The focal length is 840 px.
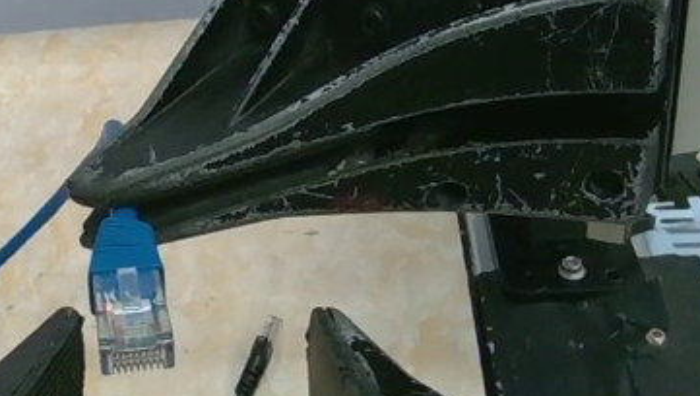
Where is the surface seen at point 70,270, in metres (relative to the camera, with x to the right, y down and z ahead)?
(-0.168, 0.044, 0.483)

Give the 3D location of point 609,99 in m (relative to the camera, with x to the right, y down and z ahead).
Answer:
(0.053, -0.020, 0.187)

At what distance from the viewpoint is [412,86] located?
0.587 feet

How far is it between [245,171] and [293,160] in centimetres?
1.1

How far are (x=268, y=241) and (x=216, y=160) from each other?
0.331 m

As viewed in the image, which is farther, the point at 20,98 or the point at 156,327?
the point at 20,98

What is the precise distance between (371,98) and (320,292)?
0.298 metres

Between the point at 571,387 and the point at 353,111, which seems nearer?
the point at 353,111

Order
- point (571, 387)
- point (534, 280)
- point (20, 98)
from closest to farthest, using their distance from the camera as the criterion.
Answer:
point (571, 387), point (534, 280), point (20, 98)

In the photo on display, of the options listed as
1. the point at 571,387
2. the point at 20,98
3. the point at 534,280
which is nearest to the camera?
the point at 571,387

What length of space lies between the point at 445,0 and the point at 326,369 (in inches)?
3.93

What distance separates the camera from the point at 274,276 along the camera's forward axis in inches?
18.74

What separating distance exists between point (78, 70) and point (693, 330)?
1.570 feet

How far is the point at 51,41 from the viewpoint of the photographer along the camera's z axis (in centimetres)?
70.8

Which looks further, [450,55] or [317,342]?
[450,55]

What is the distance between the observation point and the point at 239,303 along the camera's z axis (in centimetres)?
46.0

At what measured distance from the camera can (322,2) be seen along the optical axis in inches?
7.99

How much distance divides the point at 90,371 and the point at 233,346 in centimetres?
7.7

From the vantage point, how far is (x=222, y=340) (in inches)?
17.32

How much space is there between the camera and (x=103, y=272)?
13.9cm

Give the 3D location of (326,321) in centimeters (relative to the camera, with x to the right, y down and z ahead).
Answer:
(-0.4, 2.0, 13.9)

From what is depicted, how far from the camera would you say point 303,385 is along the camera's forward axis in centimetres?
41.7

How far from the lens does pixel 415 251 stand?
1.609 ft
